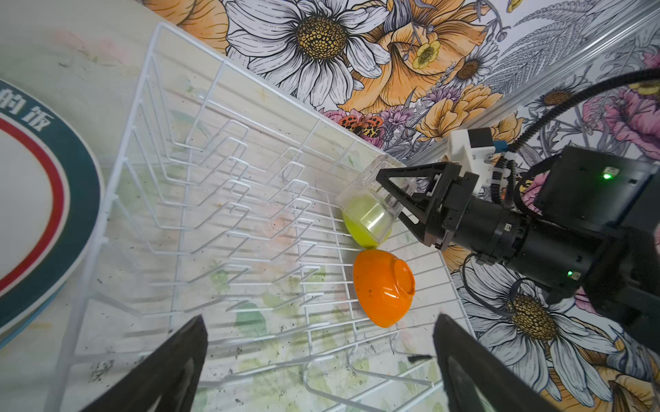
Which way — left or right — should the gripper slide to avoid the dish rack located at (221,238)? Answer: right
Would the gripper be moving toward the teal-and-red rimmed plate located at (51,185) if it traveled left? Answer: yes
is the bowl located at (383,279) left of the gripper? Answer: no
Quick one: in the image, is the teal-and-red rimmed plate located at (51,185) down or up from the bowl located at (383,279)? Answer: up
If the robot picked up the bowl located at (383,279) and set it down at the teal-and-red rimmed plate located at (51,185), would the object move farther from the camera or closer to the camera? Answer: closer
